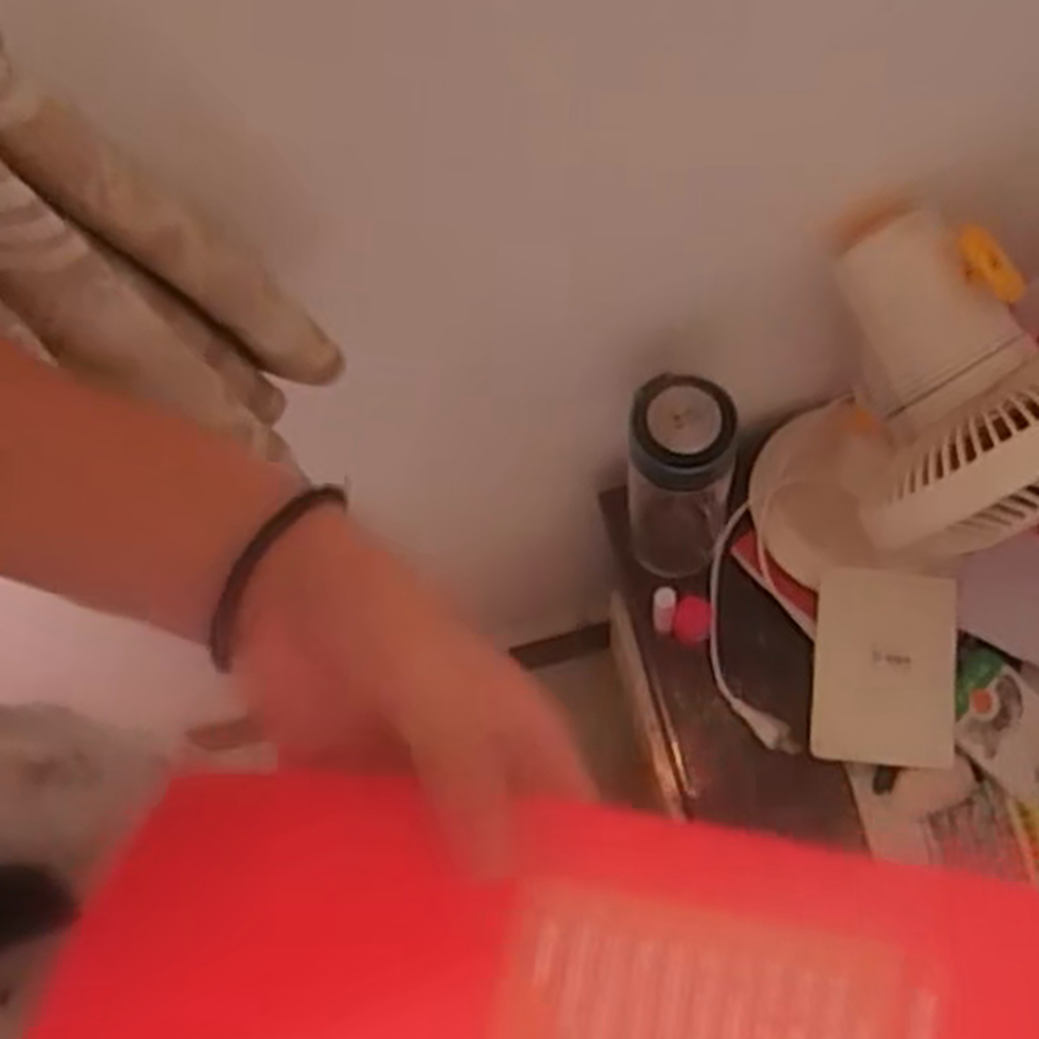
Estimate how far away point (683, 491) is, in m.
0.85
